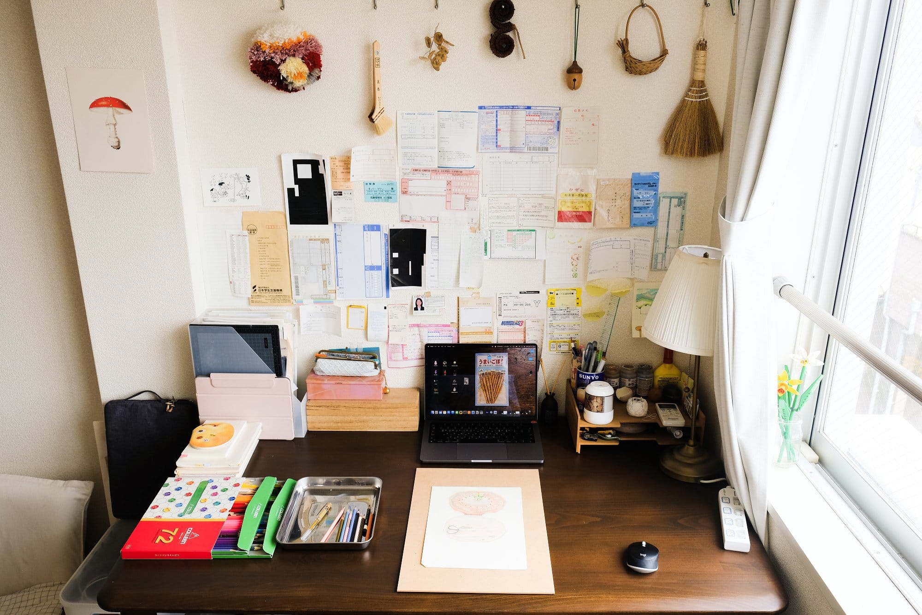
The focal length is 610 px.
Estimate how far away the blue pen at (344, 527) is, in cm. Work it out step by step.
Edges: (347, 507), (337, 542)
True size across the line of sight ≈ 8.9 cm
Size in pixels = √((347 − 337)² + (542 − 507)²) = 36 px
Distance = focal length × true size / size in pixels = 610 × 8.9 / 36 = 150.8 cm
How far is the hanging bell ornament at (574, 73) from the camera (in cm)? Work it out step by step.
Edges: (574, 60), (574, 90)
True size across the line of sight ≈ 8.8 cm
Size in pixels = 90 − 60 = 30 px
Distance = focal length × true size / size in pixels = 610 × 8.8 / 30 = 178.9 cm
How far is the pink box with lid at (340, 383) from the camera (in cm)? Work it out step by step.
Edges: (306, 382), (384, 382)
True size across the line of sight ≈ 25.3 cm
Size in pixels = 384 − 306 = 78 px
Distance = focal length × true size / size in pixels = 610 × 25.3 / 78 = 197.9 cm
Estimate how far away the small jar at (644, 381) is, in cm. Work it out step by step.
Edges: (645, 364), (645, 397)
True size across the line of sight ≈ 11.0 cm
Size in pixels = 397 − 364 = 33 px
Distance = focal length × true size / size in pixels = 610 × 11.0 / 33 = 203.3 cm
